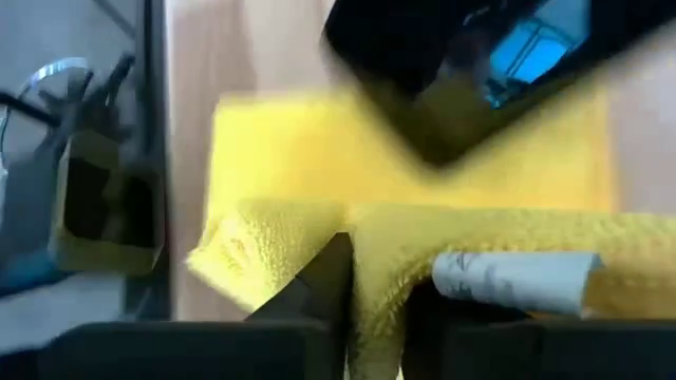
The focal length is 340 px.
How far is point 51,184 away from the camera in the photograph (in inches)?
4.54

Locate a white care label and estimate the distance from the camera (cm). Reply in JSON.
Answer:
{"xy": [517, 280], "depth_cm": 5.6}

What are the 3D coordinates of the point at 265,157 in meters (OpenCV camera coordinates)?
(-0.030, -0.015, 0.150)

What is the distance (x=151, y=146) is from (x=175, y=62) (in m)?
0.055

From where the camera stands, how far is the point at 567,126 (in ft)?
0.424

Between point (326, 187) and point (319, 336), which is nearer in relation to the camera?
point (319, 336)

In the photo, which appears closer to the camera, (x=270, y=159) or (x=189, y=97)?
(x=270, y=159)

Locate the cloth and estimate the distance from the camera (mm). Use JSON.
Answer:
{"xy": [424, 253], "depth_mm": 77}

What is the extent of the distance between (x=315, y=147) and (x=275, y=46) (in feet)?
0.225

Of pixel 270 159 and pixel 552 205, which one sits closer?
pixel 552 205

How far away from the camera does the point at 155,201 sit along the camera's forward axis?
0.152m

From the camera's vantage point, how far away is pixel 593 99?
0.428 feet

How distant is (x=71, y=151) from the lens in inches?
4.77

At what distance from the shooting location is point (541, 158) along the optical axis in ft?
0.420

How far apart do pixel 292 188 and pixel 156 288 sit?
0.255ft

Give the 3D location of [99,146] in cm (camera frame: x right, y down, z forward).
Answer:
(-9.1, -1.8, 13.2)

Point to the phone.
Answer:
[476, 73]

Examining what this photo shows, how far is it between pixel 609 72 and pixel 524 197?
0.203ft

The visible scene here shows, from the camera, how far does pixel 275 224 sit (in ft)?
0.390

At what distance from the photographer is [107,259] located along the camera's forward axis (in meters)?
0.125
